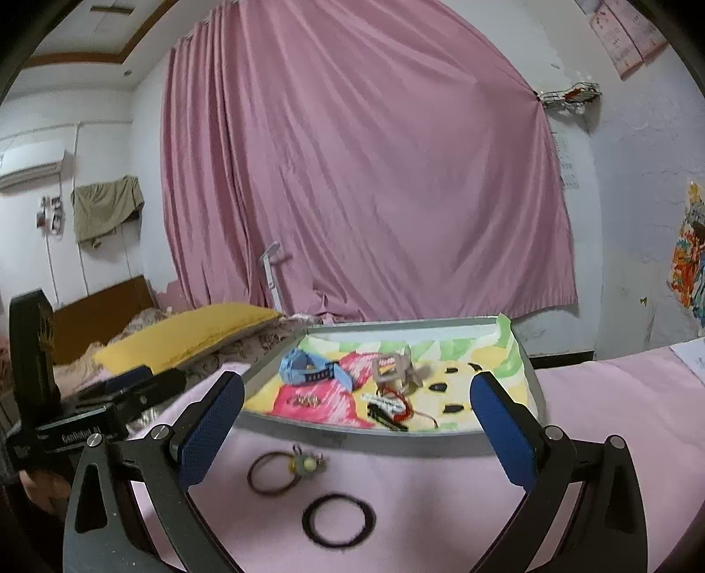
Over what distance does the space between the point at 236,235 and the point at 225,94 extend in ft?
2.973

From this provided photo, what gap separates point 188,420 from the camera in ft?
0.227

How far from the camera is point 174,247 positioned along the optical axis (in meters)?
1.692

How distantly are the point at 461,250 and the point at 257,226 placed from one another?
42.70 inches

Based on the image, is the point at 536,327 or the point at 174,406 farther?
the point at 536,327

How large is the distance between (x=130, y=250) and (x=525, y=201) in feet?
10.137

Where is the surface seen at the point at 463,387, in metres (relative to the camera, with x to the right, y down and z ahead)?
(0.122, 0.102, 0.278)

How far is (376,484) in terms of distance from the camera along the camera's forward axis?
0.184 meters

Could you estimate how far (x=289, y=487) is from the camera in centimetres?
18.9

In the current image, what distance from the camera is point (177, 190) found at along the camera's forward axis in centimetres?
151.7

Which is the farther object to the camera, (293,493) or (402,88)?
(402,88)

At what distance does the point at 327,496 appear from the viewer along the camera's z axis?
177 millimetres

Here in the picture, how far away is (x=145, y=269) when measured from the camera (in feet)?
6.937

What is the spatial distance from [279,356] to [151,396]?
295mm

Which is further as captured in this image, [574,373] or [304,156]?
[304,156]

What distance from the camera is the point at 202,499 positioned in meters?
0.170

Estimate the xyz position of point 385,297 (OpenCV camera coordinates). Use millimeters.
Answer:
(147, 1, 1311)

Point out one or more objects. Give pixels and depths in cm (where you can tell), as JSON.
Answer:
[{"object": "yellow bead", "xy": [310, 464], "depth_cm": 19.9}, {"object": "blue watch", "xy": [308, 368]}, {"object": "black hair tie", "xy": [338, 519]}, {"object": "grey tray", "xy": [396, 443], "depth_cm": 19.8}, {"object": "yellow pillow", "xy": [190, 331], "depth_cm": 69.2}]
